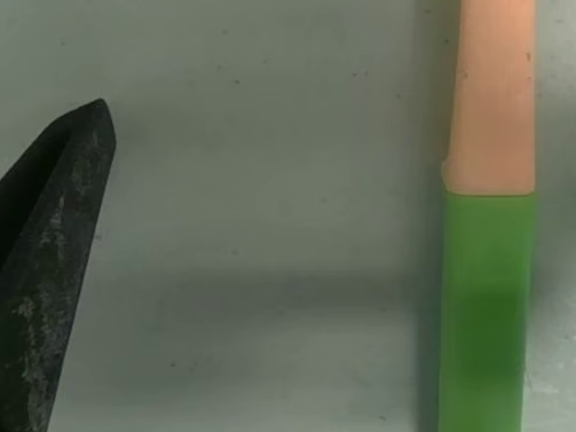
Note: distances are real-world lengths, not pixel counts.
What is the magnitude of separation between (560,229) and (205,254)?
0.063 metres

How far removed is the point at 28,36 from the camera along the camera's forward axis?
126mm

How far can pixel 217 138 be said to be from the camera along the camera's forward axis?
0.419 feet

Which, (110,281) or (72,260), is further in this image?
(110,281)

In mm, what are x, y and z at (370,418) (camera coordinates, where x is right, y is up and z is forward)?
(16, -37, 140)

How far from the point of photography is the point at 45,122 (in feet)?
0.423

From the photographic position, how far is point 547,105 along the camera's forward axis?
12.2 cm

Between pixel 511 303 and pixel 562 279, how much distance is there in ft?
0.055

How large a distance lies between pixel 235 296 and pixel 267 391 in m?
0.019

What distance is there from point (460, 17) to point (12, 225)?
71 mm

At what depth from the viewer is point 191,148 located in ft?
0.421

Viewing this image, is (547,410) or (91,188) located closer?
(91,188)

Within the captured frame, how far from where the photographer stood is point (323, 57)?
0.403 ft

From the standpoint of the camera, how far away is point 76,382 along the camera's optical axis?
0.142 m

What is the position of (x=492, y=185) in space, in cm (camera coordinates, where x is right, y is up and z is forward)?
(3.2, 0.5, 11.3)

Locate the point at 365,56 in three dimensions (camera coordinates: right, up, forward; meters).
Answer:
(0.013, 0.027, 0.122)

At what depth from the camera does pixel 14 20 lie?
12.5cm

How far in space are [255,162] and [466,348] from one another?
47 mm

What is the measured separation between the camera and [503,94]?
110mm

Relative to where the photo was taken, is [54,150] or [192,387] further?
[192,387]

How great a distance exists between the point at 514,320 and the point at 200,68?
2.64 inches
